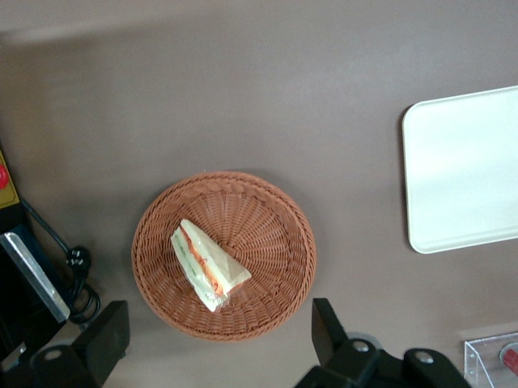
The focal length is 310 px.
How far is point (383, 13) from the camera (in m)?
0.479
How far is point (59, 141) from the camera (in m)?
0.501
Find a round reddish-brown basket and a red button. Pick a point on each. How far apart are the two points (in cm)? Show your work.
Round reddish-brown basket: pixel (247, 214), depth ≈ 52.3 cm
Red button: pixel (4, 175), depth ≈ 45.2 cm
Offset in the image plane ≈ 35.4 cm
Depth offset = 52.3 - 45.2 = 7.1 cm
Straight-line distance = √(offset in the image plane² + depth offset²) = √(35.4² + 7.1²) = 36.1 cm
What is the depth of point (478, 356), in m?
0.626
